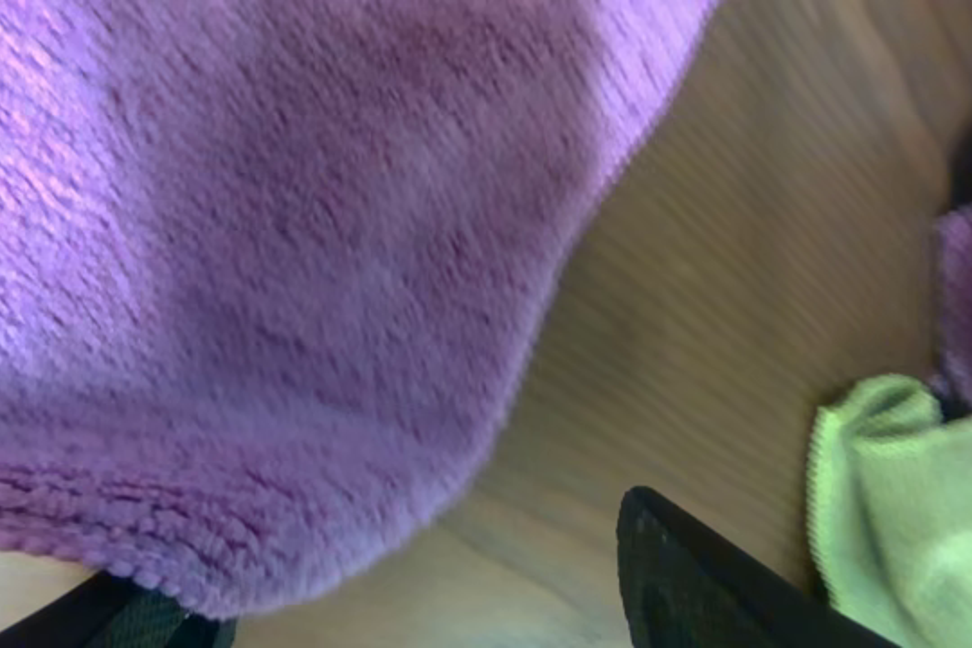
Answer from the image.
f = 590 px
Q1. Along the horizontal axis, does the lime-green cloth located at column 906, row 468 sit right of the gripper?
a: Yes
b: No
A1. a

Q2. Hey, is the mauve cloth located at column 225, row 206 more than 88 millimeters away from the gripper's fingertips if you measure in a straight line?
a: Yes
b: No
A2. b

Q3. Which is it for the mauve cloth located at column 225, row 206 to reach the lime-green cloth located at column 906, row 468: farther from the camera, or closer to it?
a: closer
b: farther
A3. b

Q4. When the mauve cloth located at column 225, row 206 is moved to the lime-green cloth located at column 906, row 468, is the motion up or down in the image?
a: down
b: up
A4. a

